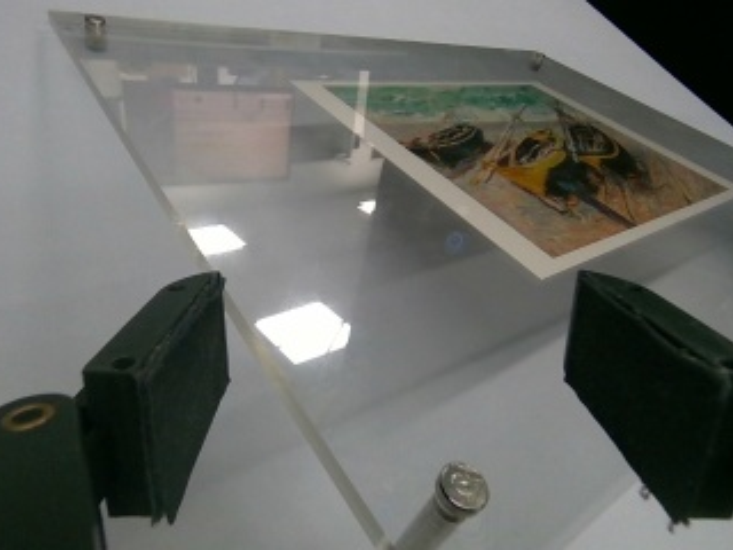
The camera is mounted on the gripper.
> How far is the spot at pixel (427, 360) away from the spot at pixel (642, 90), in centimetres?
~41.4 cm
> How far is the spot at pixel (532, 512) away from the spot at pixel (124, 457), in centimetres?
~13.4 cm
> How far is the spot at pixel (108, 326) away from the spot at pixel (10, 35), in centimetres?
~13.9 cm
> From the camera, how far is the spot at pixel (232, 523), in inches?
~4.7 in
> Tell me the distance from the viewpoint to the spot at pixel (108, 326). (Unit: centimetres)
~13.8 cm
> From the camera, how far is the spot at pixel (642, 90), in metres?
~0.458 m
